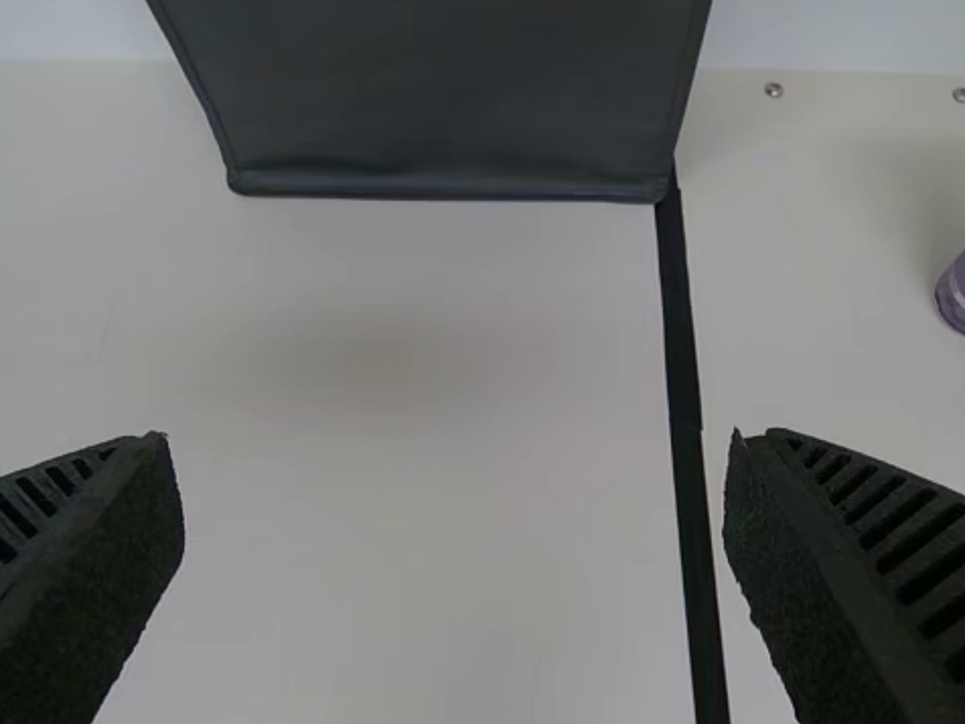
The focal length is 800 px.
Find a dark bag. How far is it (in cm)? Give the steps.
Location: (372, 57)
Opposite edges: (179, 59), (696, 59)
Span in the image = 696 - 179 = 517 px
Physical span ~ 29.1 cm
Depth = focal length * physical span / span in the image = 800 * 29.1 / 517 = 45.0 cm
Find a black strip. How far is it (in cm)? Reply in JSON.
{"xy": [667, 236], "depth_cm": 53.2}
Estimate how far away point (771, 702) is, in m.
0.410
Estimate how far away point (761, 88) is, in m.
0.591
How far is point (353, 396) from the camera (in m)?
0.480
